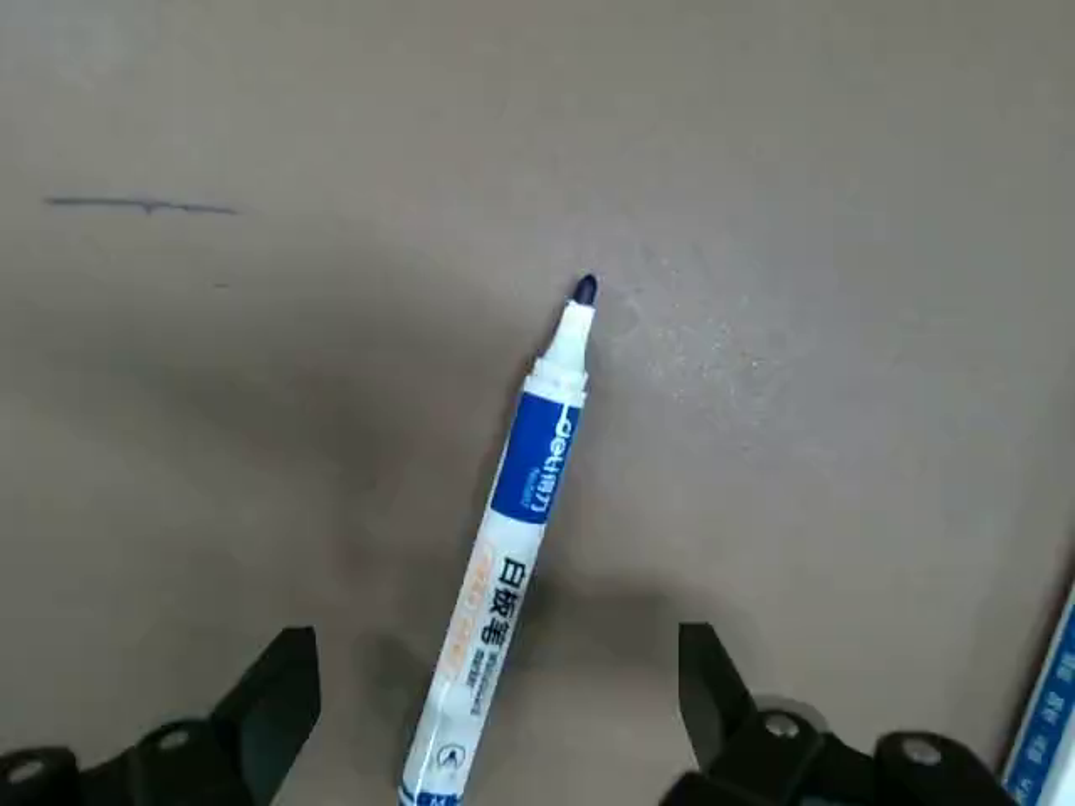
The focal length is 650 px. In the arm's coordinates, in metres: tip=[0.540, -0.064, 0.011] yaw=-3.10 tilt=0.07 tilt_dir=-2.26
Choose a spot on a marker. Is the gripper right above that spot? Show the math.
Marker: at (482, 622)
Where the gripper would land: (503, 633)
Gap right in the picture ~ -0.005 m
Gap up in the picture ~ 0.005 m
Picture right, in the arm's axes = (cos(yaw), sin(yaw)) = (cos(-3.10), sin(-3.10)) = (-0.999, -0.042)
Picture up, in the arm's axes = (-sin(yaw), cos(yaw)) = (0.042, -0.999)
Move = gap right * picture right + gap up * picture up = -0.005 * (-0.999, -0.042) + 0.005 * (0.042, -0.999) = (0.005, -0.005) m
Target = tip + move = (0.540, -0.064) + (0.005, -0.005) = (0.545, -0.069) m
Distance to move = sqrt(0.005**2 + (-0.005)**2) = 0.007 m
Lined up (within 0.02 m)? 0.007 < 0.02, so yes
